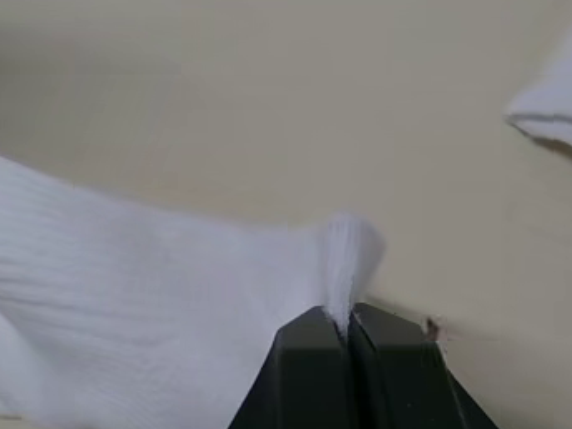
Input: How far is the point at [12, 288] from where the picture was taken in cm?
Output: 14.3 centimeters
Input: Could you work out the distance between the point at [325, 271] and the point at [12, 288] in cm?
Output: 7.4 centimeters
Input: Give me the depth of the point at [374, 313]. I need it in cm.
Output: 9.1 centimeters
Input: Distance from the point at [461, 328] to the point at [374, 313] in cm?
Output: 6.4 centimeters
